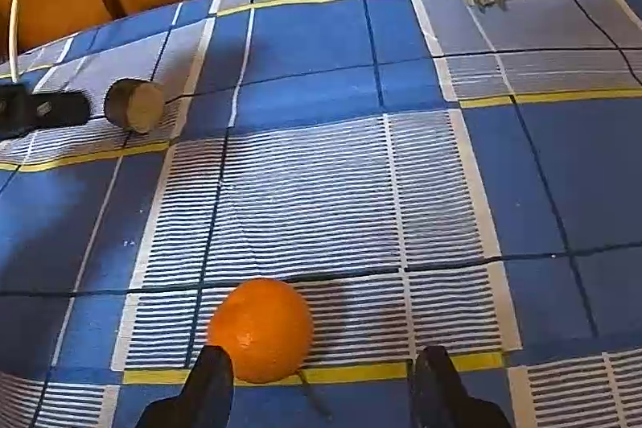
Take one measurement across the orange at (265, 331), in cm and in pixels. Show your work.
Actual size ≈ 3.9 cm
Endpoints: (231, 291), (297, 370)
Apparent size = √((297 - 231)² + (370 - 291)²) = 103 px
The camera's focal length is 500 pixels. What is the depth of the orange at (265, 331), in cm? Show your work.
Depth = focal length · actual size / apparent size = 500 · 3.9 / 103 = 18.9 cm
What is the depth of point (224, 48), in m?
0.361
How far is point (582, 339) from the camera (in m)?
0.178
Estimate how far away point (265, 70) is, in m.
0.331
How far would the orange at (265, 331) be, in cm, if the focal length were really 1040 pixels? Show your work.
Depth = focal length · actual size / apparent size = 1040 · 3.9 / 103 = 39.4 cm
